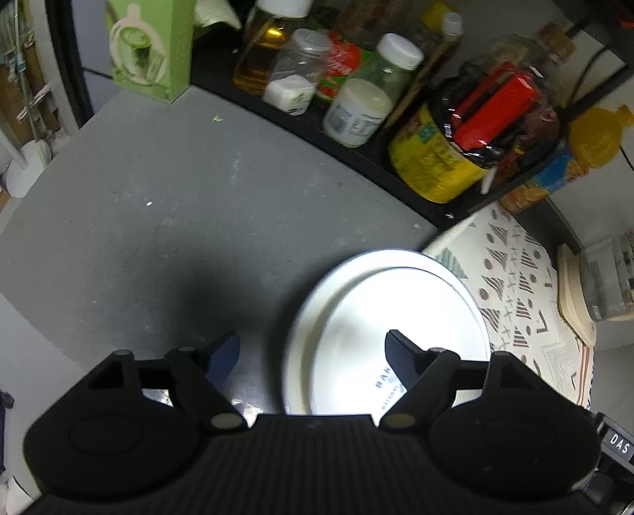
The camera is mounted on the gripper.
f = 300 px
What's nearer the camera in this picture, the grey counter near (158, 222) or the spot at pixel (488, 402)? Answer: The spot at pixel (488, 402)
What's nearer the camera in this picture, the green box near (150, 47) or the spot at pixel (365, 502)? Answer: The spot at pixel (365, 502)
What's nearer the camera in this picture, the spot at pixel (491, 293) or the spot at pixel (155, 286)? Answer: The spot at pixel (155, 286)
What's nearer the camera in this picture, the larger plate near (313, 301) or the spot at pixel (521, 456)? Answer: The spot at pixel (521, 456)
I want to know how far the green box near (150, 47) is from the grey counter near (158, 222). Answer in centimeters. Answer: 16.7 cm
